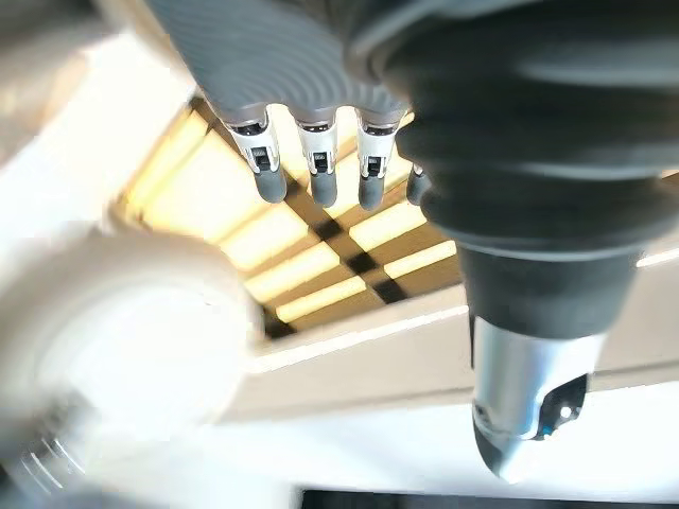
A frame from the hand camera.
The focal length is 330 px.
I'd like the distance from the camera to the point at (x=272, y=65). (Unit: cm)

Looks like 8.3 cm.

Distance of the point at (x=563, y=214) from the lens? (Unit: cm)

It's 6.6 cm away.

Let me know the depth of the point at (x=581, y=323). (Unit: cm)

I'd say 8.9 cm.

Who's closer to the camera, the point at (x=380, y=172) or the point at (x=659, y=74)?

The point at (x=659, y=74).

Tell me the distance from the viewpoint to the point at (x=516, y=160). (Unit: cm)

I'd estimate 6.4 cm.

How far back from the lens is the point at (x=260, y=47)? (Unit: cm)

Approximately 7.6 cm.

